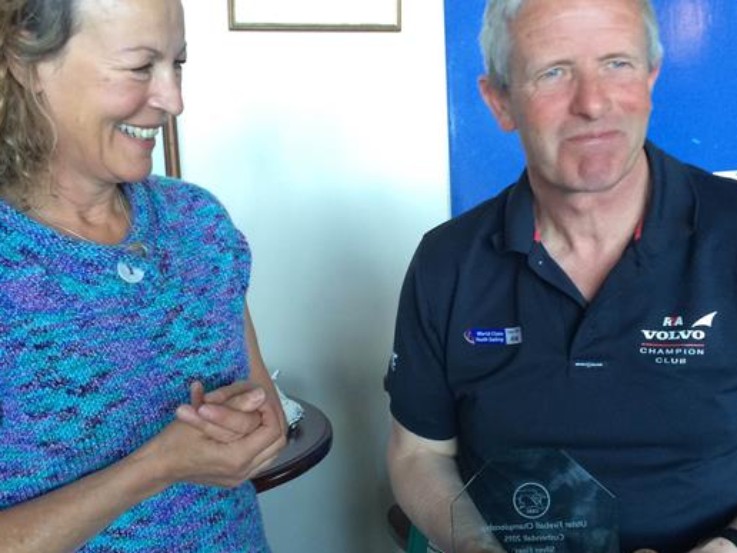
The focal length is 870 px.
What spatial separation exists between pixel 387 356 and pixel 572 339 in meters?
1.09

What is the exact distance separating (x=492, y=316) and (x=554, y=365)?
0.12 meters

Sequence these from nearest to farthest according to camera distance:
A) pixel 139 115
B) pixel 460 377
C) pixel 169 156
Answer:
pixel 139 115 < pixel 460 377 < pixel 169 156

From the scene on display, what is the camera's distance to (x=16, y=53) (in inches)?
38.7

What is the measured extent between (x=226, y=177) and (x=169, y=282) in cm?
101

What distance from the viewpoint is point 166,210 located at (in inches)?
45.7

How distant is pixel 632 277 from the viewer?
1154 mm

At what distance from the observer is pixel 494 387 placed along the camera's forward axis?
120 centimetres

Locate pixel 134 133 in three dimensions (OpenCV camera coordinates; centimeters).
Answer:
(-27, -17, 104)

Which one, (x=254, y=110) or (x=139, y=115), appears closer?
(x=139, y=115)

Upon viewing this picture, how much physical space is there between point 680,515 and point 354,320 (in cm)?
118

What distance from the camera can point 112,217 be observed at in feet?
3.62

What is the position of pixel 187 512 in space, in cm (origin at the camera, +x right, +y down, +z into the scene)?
(-22, 28, 105)

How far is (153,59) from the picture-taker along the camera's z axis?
1.02 m

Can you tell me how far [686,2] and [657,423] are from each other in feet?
5.42

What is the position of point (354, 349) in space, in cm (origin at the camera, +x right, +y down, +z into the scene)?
(-3, 18, 220)

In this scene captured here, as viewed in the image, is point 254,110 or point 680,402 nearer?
point 680,402

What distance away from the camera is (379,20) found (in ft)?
6.80

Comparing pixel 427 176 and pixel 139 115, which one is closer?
pixel 139 115

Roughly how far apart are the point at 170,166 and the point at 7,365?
1.11m

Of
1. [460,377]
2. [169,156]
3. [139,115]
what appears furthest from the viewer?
[169,156]

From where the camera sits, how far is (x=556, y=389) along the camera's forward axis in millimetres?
1153

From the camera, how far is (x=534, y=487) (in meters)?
1.01
